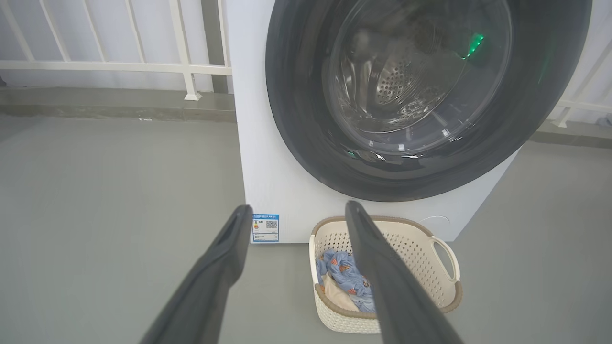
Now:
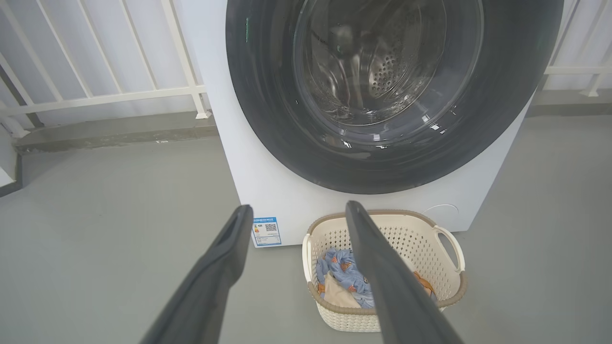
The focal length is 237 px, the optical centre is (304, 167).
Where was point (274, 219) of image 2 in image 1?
[277, 216]
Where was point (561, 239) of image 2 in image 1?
[531, 254]
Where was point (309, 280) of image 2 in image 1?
[316, 282]
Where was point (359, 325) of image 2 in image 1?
[359, 327]
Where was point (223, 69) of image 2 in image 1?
[256, 59]
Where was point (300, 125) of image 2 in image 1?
[325, 127]
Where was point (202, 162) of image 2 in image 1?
[189, 146]
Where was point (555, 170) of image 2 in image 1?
[527, 191]
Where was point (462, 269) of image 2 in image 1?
[457, 279]
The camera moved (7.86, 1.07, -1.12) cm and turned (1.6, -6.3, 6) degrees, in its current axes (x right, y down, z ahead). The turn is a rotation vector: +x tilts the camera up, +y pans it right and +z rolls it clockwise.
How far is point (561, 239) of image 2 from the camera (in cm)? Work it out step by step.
Match in image 1: (531, 254)
Lens distortion: too large to triangulate
Estimated depth ≈ 58.9 cm
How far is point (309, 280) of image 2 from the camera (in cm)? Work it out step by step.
Match in image 1: (316, 282)
Lens distortion: small
Corrected for the turn = (316, 282) rotated by (-1.6, 6.3, -6) degrees = (355, 289)
Disparity in x = 355 - 309 = 46 px
Pixels from centre = 355 - 304 = 51 px
Depth = (focal length * move right - pixels from centre * move ahead) / disparity = (237 * 7.86 - 51 * (-1.12)) / 46 = (1862.82 - (-57.12)) / 46 = 1919.94 / 46 = 41.7 cm
